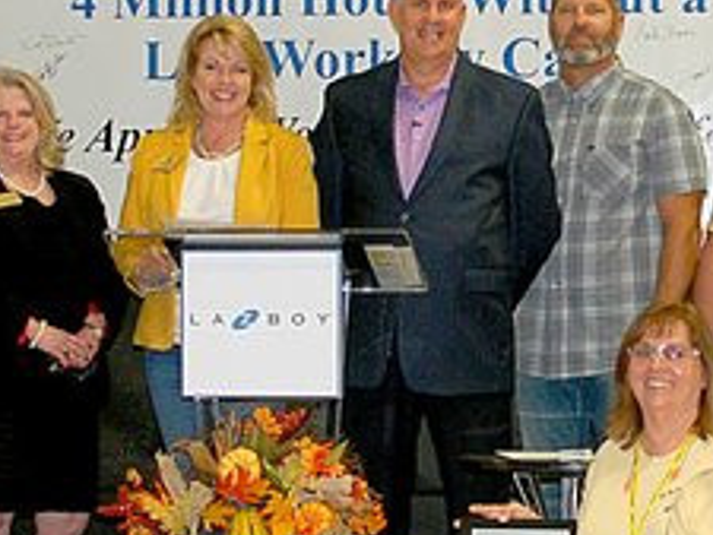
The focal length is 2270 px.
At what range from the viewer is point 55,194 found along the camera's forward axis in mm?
5587

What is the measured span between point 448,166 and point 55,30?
178cm

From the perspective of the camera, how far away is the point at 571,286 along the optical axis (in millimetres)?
5720

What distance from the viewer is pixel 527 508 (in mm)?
4662

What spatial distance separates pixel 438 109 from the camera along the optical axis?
218 inches

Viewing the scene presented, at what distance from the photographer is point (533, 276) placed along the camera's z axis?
18.5 ft

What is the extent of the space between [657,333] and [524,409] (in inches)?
66.4

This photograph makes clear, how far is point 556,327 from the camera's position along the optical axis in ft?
18.8

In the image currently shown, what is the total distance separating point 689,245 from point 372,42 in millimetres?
1408

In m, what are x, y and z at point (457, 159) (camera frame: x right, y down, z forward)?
(0.24, -0.26, 5.46)

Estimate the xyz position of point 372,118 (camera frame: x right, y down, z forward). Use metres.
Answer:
(0.04, -0.36, 5.56)

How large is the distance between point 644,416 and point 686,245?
1564mm

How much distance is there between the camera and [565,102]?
5.86 metres

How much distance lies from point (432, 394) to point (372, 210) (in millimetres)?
477

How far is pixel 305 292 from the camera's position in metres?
4.44

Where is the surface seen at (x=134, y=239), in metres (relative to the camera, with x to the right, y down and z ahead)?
(-0.45, -0.06, 4.69)

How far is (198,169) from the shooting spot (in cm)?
544
